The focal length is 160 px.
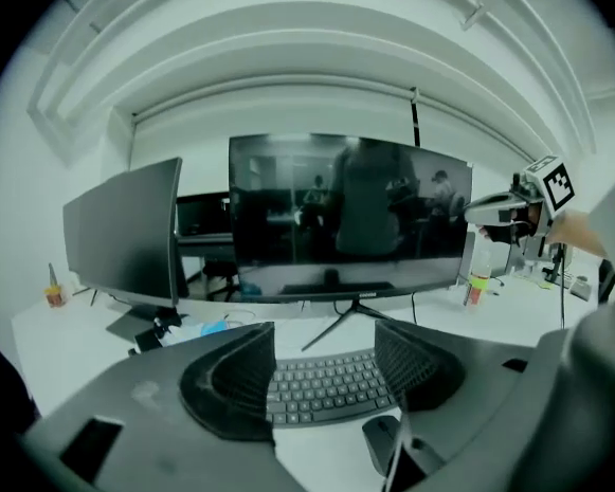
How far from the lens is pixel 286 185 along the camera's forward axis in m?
0.31

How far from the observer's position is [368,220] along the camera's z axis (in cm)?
32.4

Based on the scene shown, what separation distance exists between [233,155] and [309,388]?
0.47 metres

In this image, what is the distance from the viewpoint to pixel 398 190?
1.007 feet

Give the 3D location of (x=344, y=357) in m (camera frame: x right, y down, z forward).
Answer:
(0.073, 0.231, 0.285)

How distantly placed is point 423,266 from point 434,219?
0.12m

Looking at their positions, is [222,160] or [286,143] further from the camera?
[222,160]

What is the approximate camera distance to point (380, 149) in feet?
0.94

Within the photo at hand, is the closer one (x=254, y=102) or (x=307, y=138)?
(x=307, y=138)

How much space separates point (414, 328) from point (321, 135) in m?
0.34

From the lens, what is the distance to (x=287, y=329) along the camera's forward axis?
1.373 ft

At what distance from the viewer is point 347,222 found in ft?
1.07

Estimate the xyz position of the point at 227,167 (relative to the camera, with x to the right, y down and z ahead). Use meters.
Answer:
(-0.397, -0.379, 0.697)

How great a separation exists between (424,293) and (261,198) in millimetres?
664

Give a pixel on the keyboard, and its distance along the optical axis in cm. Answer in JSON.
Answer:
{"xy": [326, 387], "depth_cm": 22.7}

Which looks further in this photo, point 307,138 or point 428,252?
point 428,252

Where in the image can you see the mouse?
(381,441)

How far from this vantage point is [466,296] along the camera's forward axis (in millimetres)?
375

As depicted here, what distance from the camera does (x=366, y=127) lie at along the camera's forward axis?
645mm
